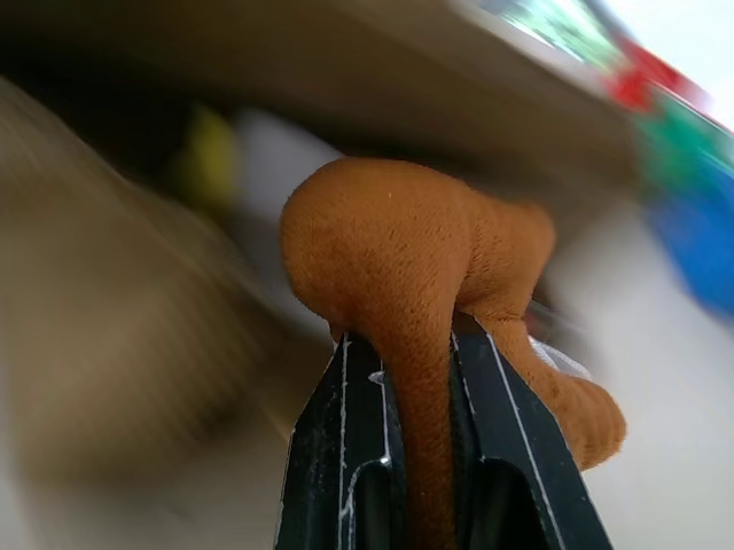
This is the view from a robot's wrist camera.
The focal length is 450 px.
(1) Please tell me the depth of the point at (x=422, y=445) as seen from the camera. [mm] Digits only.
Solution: 67
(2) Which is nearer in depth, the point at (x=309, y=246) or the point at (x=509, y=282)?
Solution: point at (x=309, y=246)
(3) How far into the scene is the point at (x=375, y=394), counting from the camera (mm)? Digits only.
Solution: 65
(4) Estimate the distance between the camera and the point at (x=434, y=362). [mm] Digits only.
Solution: 68
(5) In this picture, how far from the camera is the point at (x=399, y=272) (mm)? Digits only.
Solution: 74
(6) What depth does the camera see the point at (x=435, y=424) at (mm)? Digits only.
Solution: 67
